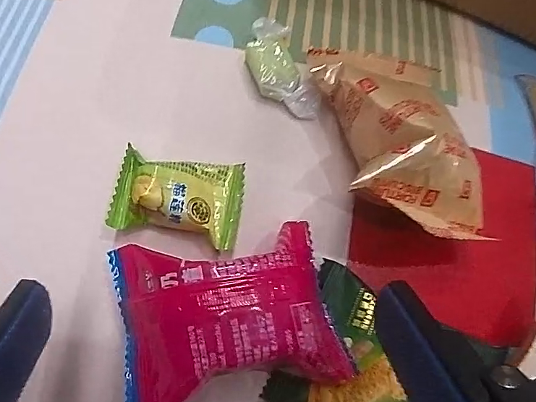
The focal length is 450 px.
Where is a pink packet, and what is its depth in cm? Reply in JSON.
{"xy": [200, 320], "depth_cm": 11.6}
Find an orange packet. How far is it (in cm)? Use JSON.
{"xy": [412, 153], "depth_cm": 12.6}
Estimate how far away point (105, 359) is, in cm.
13.8
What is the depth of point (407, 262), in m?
0.155
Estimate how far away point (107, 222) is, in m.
0.143
